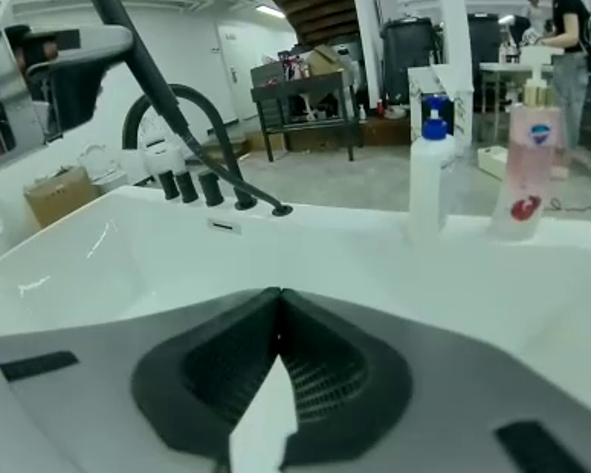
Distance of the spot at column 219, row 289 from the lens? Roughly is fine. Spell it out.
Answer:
sixty-four centimetres
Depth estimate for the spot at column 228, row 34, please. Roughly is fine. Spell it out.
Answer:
three hundred twenty-two centimetres
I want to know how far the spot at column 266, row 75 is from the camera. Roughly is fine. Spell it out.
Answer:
two hundred thirty-eight centimetres
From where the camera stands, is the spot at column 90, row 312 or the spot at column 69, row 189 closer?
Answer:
the spot at column 90, row 312
